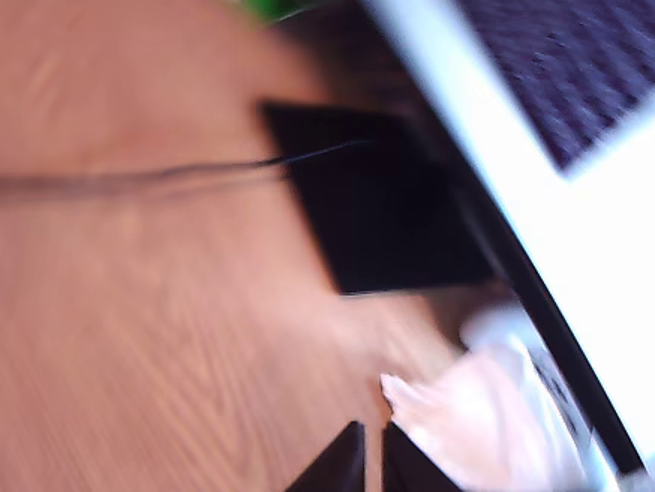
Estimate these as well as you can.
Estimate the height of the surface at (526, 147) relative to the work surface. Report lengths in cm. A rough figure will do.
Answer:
about 16cm
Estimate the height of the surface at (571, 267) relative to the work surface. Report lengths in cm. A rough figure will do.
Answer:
about 14cm
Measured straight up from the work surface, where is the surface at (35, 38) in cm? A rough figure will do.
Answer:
about 0cm
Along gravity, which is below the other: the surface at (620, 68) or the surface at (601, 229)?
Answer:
the surface at (601, 229)
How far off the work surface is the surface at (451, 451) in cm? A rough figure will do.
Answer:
about 2cm
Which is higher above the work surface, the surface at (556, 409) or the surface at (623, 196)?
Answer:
the surface at (623, 196)
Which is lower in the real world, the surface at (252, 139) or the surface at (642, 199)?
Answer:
the surface at (252, 139)
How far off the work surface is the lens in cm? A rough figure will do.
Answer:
about 32cm
